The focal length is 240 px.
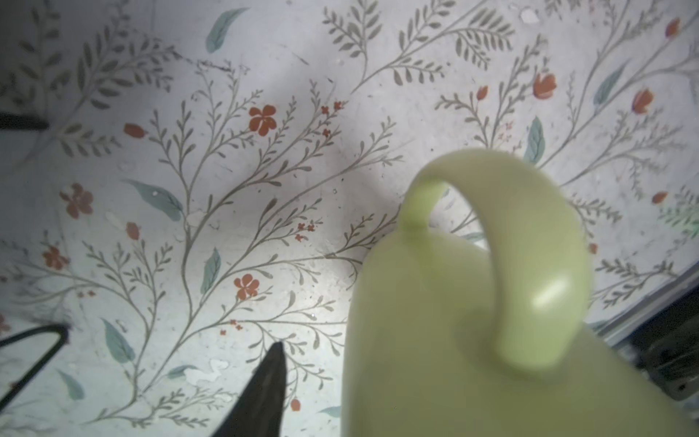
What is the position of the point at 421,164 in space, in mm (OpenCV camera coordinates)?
(46, -25, 128)

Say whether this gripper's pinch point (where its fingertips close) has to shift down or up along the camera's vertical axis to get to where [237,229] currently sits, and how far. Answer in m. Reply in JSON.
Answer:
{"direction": "up", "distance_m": 0.044}

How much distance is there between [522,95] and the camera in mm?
121

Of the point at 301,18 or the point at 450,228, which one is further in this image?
the point at 450,228

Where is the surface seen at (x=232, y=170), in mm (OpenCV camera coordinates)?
(-51, -22, 125)

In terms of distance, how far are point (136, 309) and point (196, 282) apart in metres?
0.040

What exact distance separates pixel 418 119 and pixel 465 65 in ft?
0.102

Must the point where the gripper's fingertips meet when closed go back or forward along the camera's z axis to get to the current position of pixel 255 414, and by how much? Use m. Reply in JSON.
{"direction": "back", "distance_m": 0.034}

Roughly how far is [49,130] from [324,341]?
175 millimetres

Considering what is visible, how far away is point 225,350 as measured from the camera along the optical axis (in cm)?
15.2

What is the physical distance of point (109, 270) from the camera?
13.6cm

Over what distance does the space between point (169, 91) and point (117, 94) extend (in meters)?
0.024

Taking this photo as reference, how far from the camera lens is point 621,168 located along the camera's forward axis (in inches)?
5.21

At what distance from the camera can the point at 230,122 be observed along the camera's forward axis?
11.9 centimetres

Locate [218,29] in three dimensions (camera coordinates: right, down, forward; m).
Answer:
(-0.050, -0.078, 0.109)

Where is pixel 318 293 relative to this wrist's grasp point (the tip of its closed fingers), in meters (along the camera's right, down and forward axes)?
(-0.009, -0.008, 0.049)

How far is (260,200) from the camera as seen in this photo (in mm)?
129

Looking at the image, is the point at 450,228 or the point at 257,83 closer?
the point at 257,83

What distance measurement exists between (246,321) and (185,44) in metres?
0.137

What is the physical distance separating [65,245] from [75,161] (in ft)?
0.148

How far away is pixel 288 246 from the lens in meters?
0.136

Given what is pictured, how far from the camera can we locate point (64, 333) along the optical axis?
0.145 m

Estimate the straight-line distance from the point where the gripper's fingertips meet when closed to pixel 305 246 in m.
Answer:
0.056

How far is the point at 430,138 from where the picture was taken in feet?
0.408
